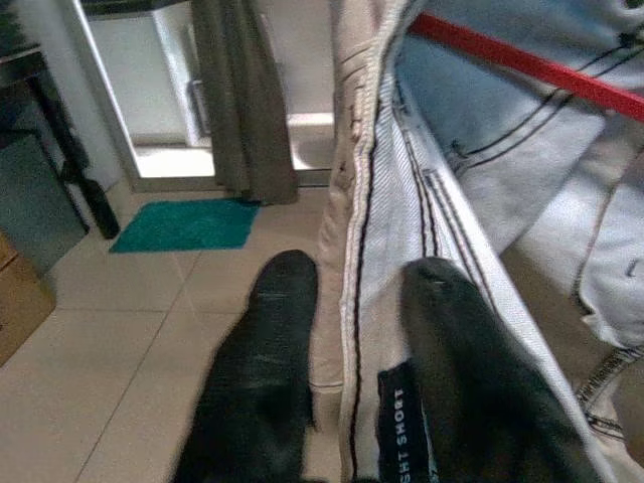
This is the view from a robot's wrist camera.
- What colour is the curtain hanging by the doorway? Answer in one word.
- Grey
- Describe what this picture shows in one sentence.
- Two dark gripper fingers are on either side of the edge of a light denim garment, with a tiled floor, a small mat and a curtain by a doorway behind.
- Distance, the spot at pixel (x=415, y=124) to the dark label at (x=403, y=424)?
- About 8.4 cm
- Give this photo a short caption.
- Gripper beside hanging denim clothes
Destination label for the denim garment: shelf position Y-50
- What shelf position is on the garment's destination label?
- The garment's destination label says shelf position Y-50.
